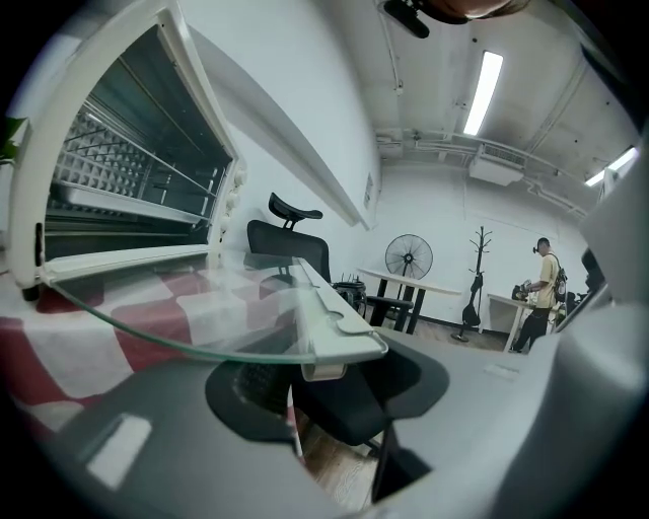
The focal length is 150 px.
Input: please estimate depth for the spot at (456, 272)
No need to be exact. Answer in a sentence.
Output: The image puts the spot at (456, 272) at a depth of 220 cm.
Input: Of the spot at (319, 132) and the spot at (449, 282), which lies nearer to the camera? Answer in a sentence.
Output: Of the spot at (449, 282) and the spot at (319, 132), the one nearer the lens is the spot at (319, 132).
Input: What's the camera depth reading for the spot at (430, 255)? No need to be exact. Answer in a sentence.
Output: Looking through the camera, the spot at (430, 255) is about 219 cm away.
Input: Estimate the camera's range to the spot at (384, 163). No need to be exact. Answer in a sentence.
Output: The camera's distance to the spot at (384, 163) comes out to 288 cm.
